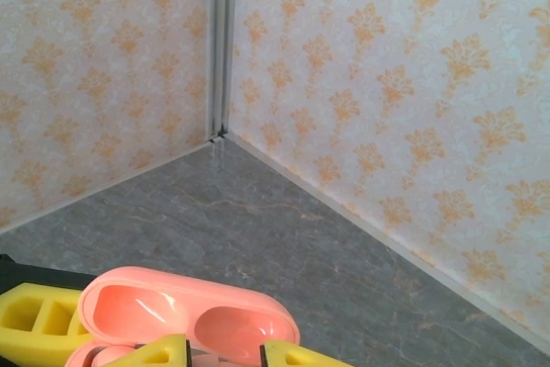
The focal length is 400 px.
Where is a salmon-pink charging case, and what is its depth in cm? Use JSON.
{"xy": [132, 305], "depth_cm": 10.7}
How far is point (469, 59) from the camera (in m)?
0.468
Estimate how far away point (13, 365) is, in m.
0.116
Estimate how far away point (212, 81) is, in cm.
81.7
